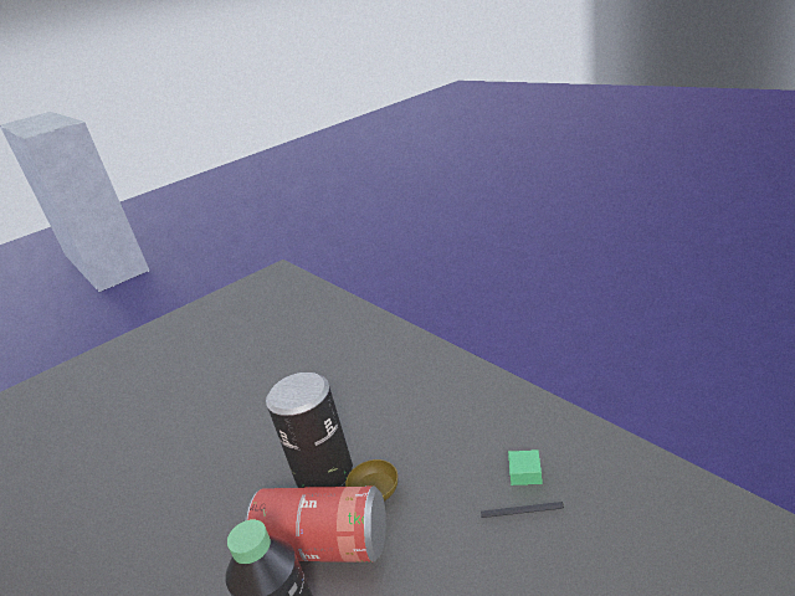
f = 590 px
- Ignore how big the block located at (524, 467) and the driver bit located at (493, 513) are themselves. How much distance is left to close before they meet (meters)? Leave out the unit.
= 0.03
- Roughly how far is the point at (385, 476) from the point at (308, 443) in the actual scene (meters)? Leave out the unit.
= 0.10
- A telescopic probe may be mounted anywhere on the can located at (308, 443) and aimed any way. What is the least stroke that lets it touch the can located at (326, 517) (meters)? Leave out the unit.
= 0.03
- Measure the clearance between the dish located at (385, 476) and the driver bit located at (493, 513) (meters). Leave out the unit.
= 0.09
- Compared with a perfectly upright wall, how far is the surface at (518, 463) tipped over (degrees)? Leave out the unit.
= 90
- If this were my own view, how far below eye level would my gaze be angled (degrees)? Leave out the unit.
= 29
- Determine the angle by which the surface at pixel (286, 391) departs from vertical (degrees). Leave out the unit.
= 90
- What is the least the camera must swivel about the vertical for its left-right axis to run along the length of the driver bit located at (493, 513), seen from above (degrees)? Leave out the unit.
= 0
